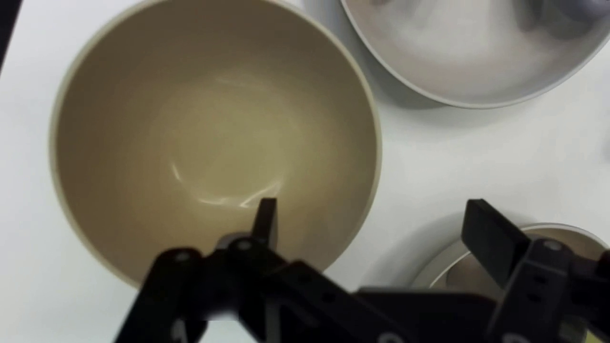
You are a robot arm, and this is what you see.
What depth would a depth sensor at the camera report for the brown bowl at pixel column 214, row 118? Answer in millimetres. Leave out the unit.
221

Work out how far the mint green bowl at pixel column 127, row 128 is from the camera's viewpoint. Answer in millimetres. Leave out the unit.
not visible

Camera distance of the point at column 357, row 166? Answer in millimetres. Leave out the unit.
189

